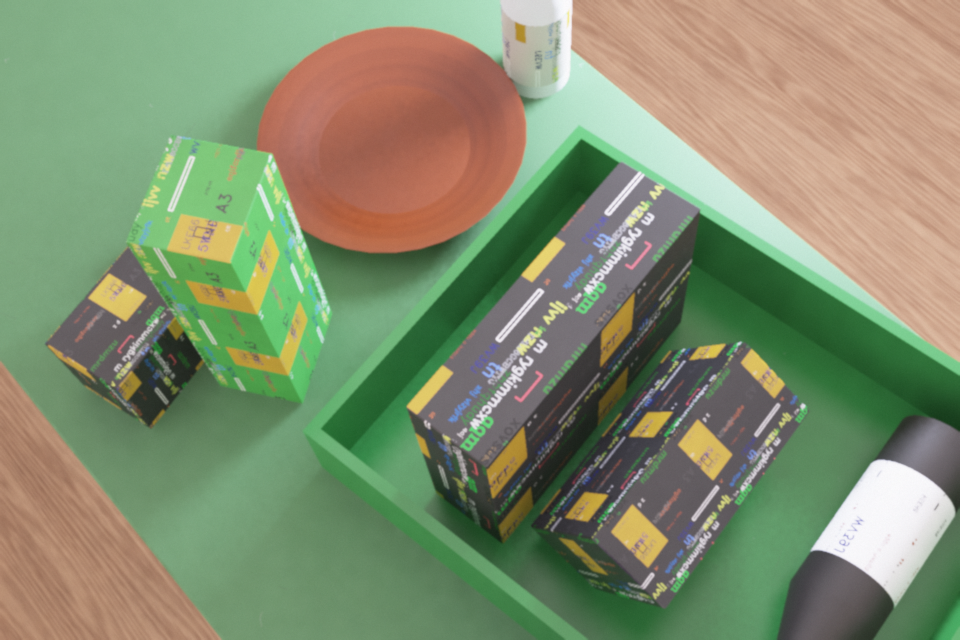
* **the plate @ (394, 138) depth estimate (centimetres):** 94
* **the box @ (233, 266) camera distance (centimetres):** 66
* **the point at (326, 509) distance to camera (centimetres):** 82
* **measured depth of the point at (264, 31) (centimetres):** 100
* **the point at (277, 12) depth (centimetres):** 101
